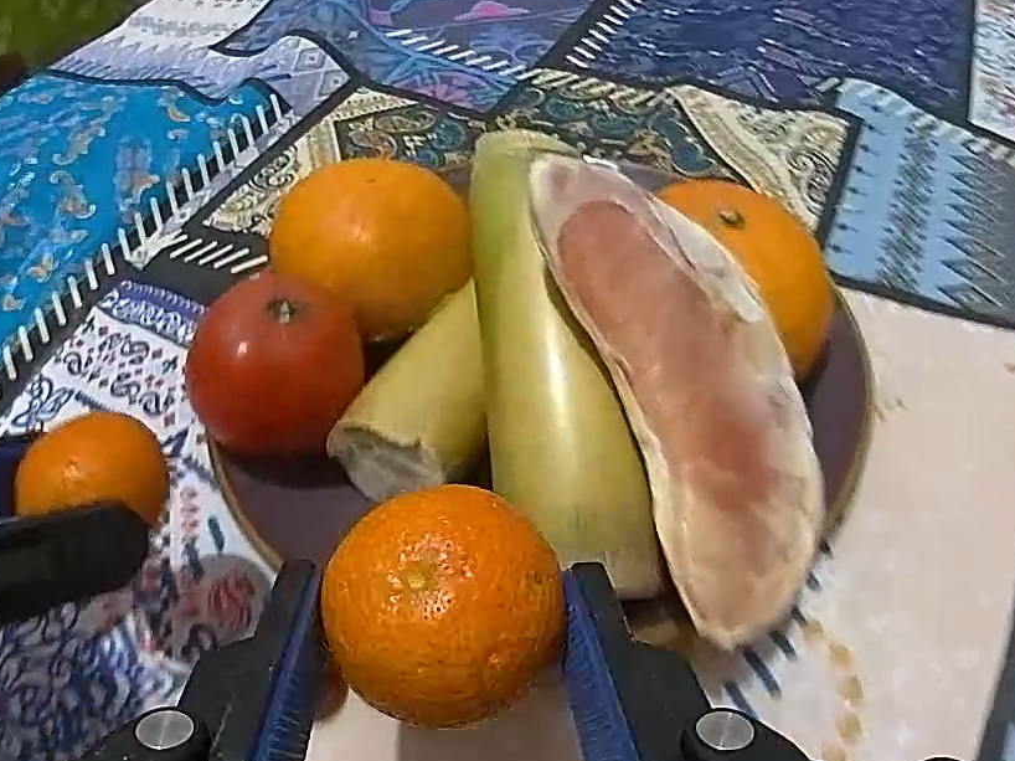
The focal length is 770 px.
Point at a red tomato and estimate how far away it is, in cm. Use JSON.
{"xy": [274, 354], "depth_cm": 18.5}
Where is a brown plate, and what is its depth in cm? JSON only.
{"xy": [295, 505], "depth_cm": 20.1}
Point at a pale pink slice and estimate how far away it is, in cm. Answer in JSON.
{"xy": [675, 320], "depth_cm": 15.2}
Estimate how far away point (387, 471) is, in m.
0.192
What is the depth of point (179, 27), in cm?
44.0
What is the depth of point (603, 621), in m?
0.099
